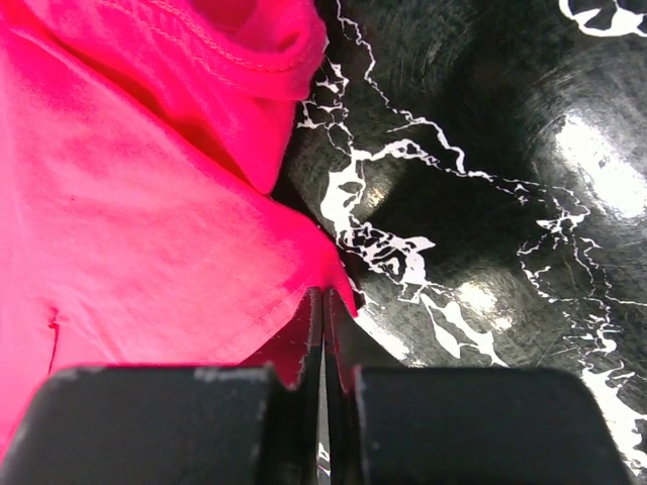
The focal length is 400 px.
(1) Which sits closer to the camera, the surface at (198,268) or the surface at (621,362), in this frame?
Solution: surface at (621,362)
(2) How far back from the lens is the surface at (182,297) (centimeters)? Just the number.
Solution: 18.9
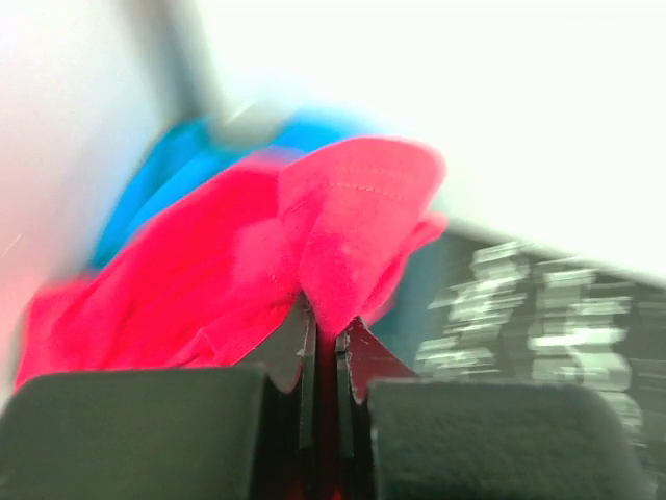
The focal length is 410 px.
(3) Which sits closer to the camera, the surface at (310,131) or the surface at (96,96), in this frame?
Solution: surface at (96,96)
(4) How far back from the lens is the surface at (582,25) (centimeters)? Just the number.
Solution: 22.1
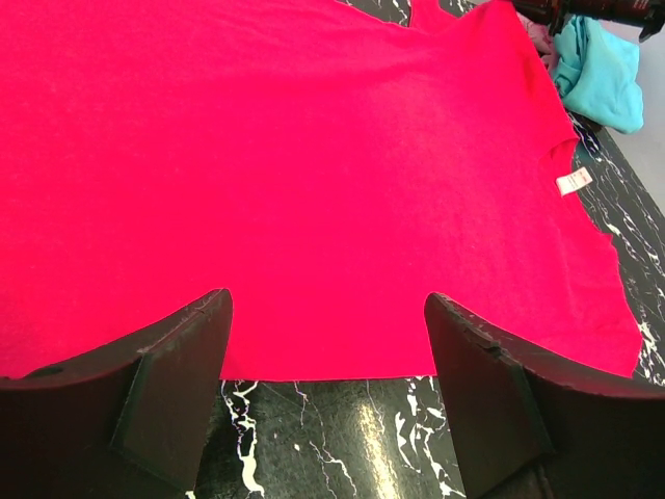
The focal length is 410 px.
(5) Which sits closer to the camera, the surface at (467,159) or the surface at (126,108), in this frame?
Solution: surface at (126,108)
(6) How far back from the lens is the surface at (618,308) (centimeters)? Just the number.
Solution: 45.0
